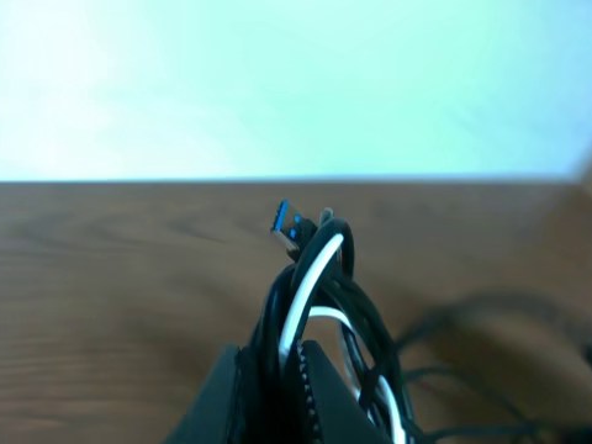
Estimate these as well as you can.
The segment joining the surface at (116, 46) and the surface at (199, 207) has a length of 24.0 cm.
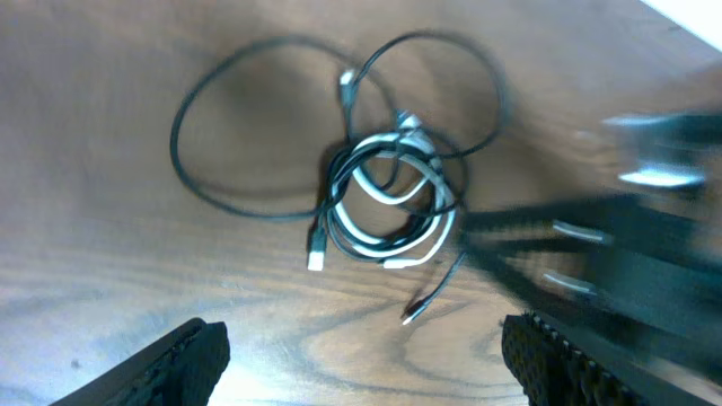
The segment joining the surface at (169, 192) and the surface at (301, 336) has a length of 14.7 cm.
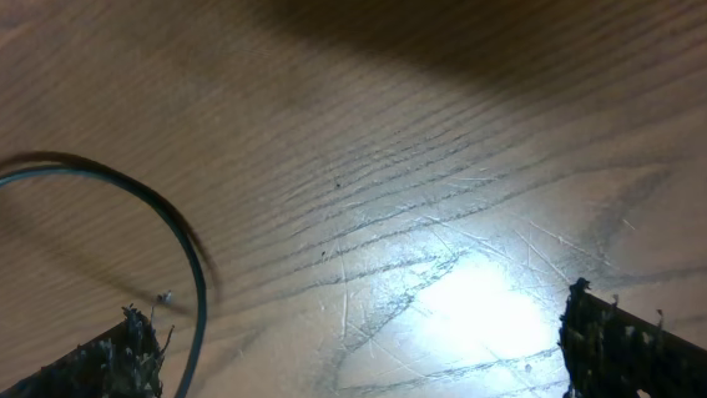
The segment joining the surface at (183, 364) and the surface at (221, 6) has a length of 18.8 cm.
